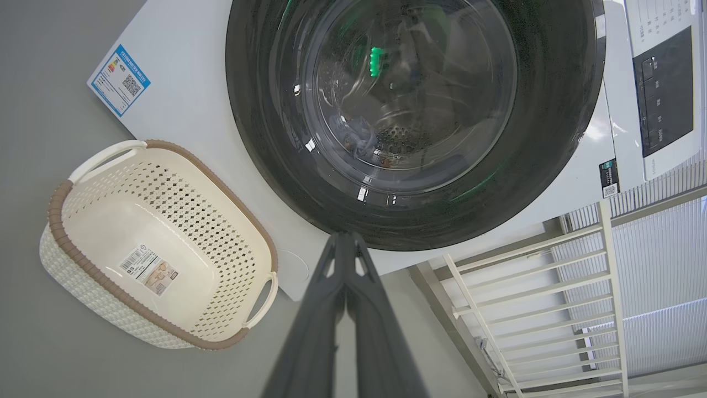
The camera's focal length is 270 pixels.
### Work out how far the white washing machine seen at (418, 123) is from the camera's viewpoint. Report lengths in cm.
40.4 cm

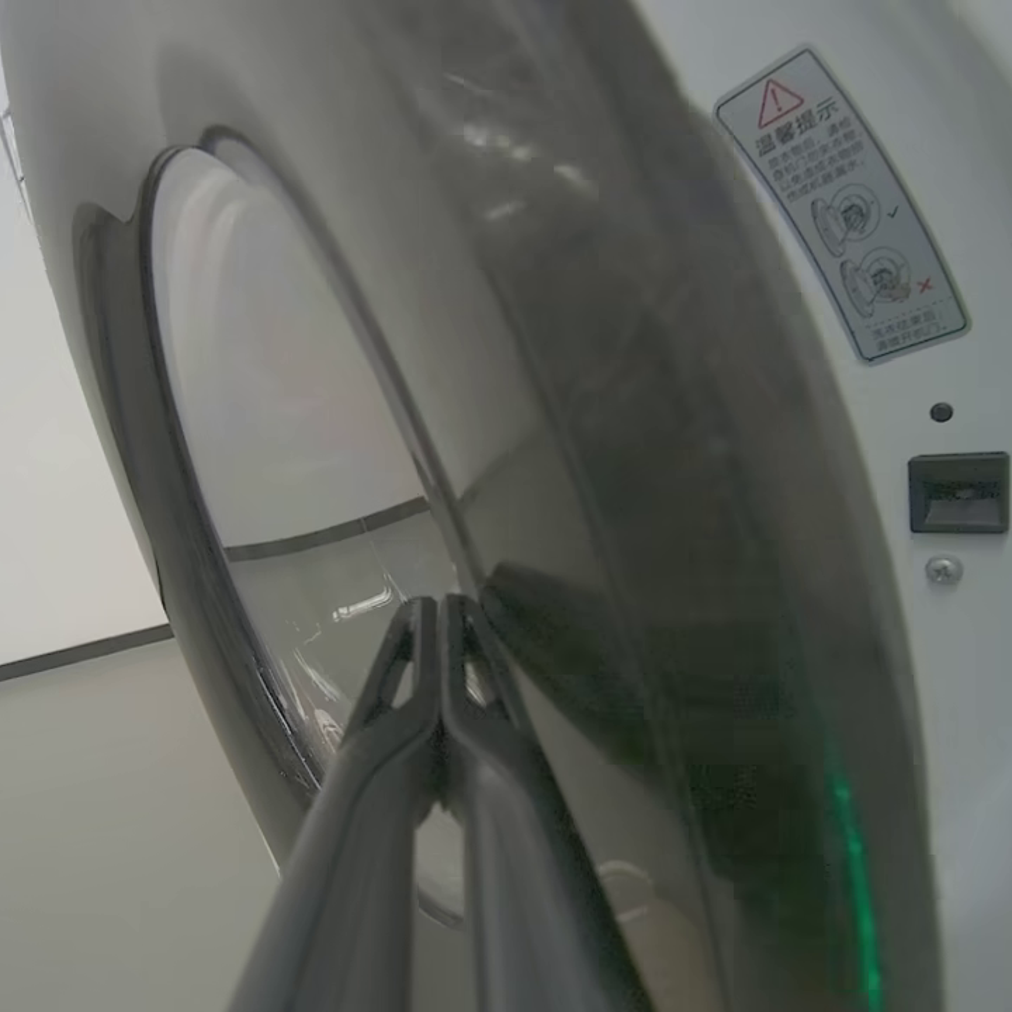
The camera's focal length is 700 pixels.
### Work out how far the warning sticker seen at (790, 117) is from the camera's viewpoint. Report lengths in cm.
14.8 cm

